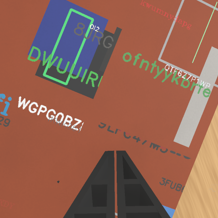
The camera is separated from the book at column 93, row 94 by 134 mm.
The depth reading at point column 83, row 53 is 133 mm.
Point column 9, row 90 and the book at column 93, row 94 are 43 mm apart.
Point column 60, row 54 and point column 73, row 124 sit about 38 mm from each other.
